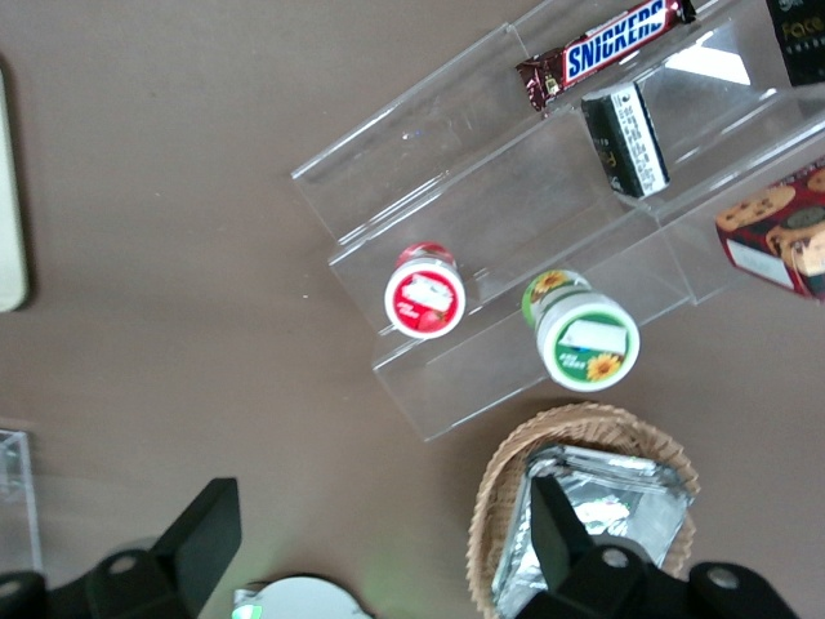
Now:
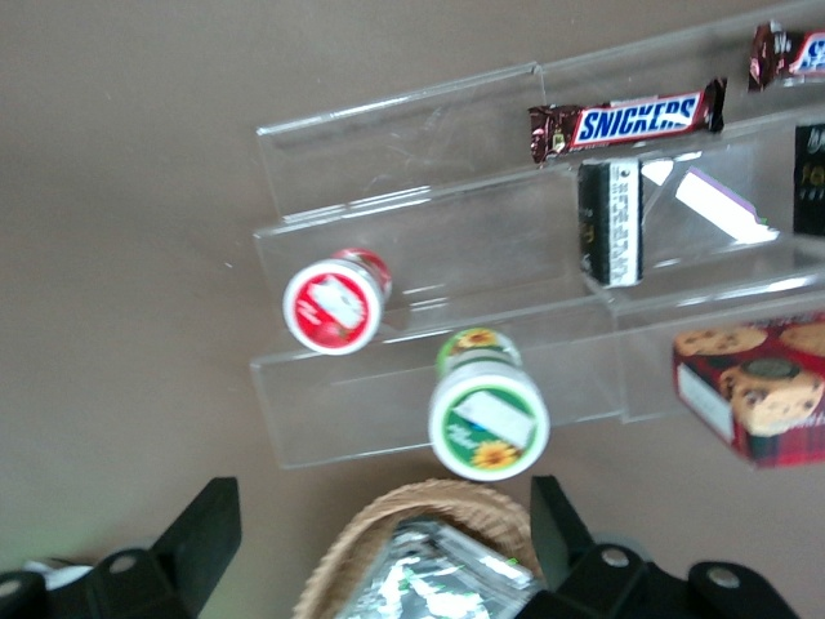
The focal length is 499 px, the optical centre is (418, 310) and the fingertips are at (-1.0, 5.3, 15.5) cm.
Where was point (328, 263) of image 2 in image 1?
[409, 265]
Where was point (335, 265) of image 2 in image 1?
[415, 264]
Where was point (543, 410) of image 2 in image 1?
[629, 318]
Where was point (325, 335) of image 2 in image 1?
[426, 324]
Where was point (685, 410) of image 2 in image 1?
[745, 276]
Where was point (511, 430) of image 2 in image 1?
[609, 342]
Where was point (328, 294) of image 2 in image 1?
[418, 290]
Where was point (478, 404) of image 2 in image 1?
[576, 331]
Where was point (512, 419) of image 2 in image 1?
[607, 334]
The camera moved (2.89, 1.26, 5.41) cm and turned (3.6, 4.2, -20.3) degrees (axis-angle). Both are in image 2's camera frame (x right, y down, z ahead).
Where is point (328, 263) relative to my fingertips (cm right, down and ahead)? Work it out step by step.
Match in image 1: (409, 265)
Lens distortion: small
Without the rotation = (409, 265) rotated by (-3.6, -4.2, 20.3) degrees = (384, 289)
Disparity in x = 384 - 328 = 56 px
Pixels from centre = 384 - 418 = -34 px
Depth = (focal length * move right - pixels from centre * move ahead) / disparity = (499 * 2.89 - (-34) * 5.41) / 56 = (1442.11 - (-183.94)) / 56 = 1626.05 / 56 = 29.0 cm
Right of the camera = (x - centre x) * depth / focal length = (328 - 418) * 29.0 / 499 = -5.2 cm
Down from the camera = (y - centre y) * depth / focal length = (263 - 310) * 29.0 / 499 = -2.7 cm
Offset = (right, down, depth) - fingertips = (-5.2, -2.7, 29.0) - (-1.0, 5.3, 15.5) = (-4.2, -8.0, 13.5) cm
If I closed now, would that point be between the fingertips? no
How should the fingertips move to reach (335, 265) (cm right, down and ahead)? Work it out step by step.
Match in image 1: (415, 264)
Lens distortion: small
Without the rotation = (415, 264) rotated by (-3.6, -4.2, 20.3) degrees = (390, 290)
Disparity in x = 390 - 335 = 55 px
Pixels from centre = 390 - 418 = -28 px
Depth = (focal length * move right - pixels from centre * move ahead) / disparity = (499 * 2.89 - (-28) * 5.41) / 55 = (1442.11 - (-151.48)) / 55 = 1593.59 / 55 = 29.0 cm
Right of the camera = (x - centre x) * depth / focal length = (335 - 418) * 29.0 / 499 = -4.8 cm
Down from the camera = (y - centre y) * depth / focal length = (265 - 310) * 29.0 / 499 = -2.6 cm
Offset = (right, down, depth) - fingertips = (-4.8, -2.6, 29.0) - (-1.0, 5.3, 15.5) = (-3.8, -7.9, 13.5) cm
If I closed now, would that point be between the fingertips? no
